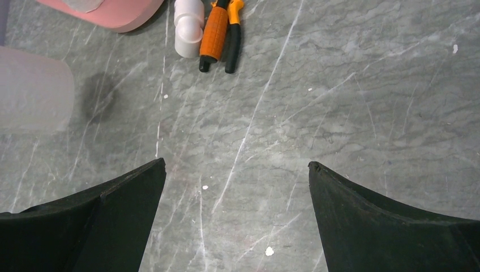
Which half of the photo could you skip when looking for the plain white roll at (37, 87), right or left?
right
Measuring the plain white roll's sideways offset from the gripper along the camera's right-to-left axis, is it negative or positive?
positive
